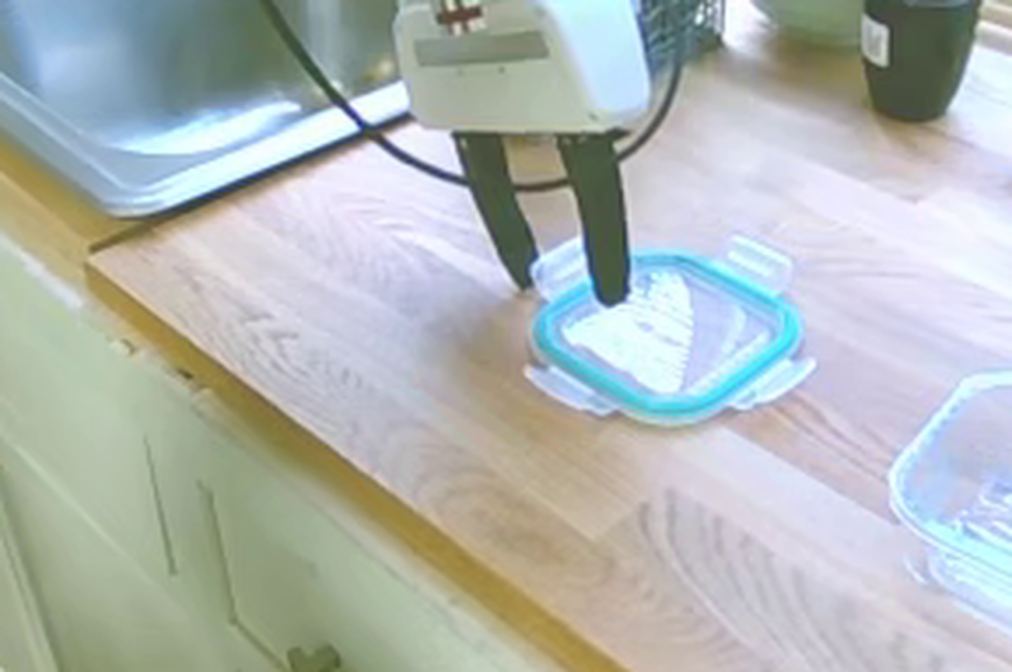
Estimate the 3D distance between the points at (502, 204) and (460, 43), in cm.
10.0
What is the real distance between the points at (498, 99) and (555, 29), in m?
0.089
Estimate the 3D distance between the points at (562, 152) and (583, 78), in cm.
6.6
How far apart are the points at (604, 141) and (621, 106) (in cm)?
4.3
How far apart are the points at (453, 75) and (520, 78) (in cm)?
7.1
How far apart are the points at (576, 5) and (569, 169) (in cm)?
9.6
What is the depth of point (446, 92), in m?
0.778
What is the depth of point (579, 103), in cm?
66.7
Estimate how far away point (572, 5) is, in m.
0.658
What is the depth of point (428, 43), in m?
0.781
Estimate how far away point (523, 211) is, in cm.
80.1
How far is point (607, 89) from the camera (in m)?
0.663
